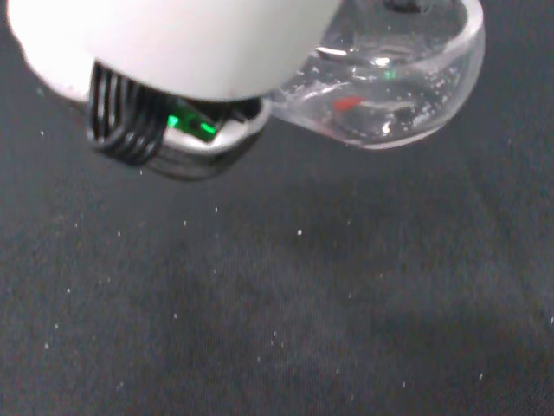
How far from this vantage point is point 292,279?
0.161 meters

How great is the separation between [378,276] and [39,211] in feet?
0.407

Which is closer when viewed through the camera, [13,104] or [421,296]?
[421,296]

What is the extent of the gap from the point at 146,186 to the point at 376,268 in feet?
0.304

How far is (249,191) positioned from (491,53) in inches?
5.88

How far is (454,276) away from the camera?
0.158m

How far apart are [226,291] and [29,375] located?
0.187ft

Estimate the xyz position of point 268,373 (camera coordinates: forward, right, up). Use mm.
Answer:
(138, -3, -43)

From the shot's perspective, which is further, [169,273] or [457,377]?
[169,273]

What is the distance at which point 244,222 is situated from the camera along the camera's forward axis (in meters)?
0.182

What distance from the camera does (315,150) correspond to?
211 mm

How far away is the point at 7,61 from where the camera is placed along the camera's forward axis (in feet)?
0.959

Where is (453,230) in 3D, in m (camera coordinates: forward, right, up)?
(0.172, 0.056, -0.007)

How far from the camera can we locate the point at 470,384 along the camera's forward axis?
13.2 centimetres

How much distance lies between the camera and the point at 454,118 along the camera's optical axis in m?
0.220

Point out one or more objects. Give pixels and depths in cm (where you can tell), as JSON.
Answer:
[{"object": "black cloth", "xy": [277, 303], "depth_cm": 15.5}, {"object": "weighing funnel", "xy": [389, 96]}]

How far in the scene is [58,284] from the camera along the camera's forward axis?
0.547ft
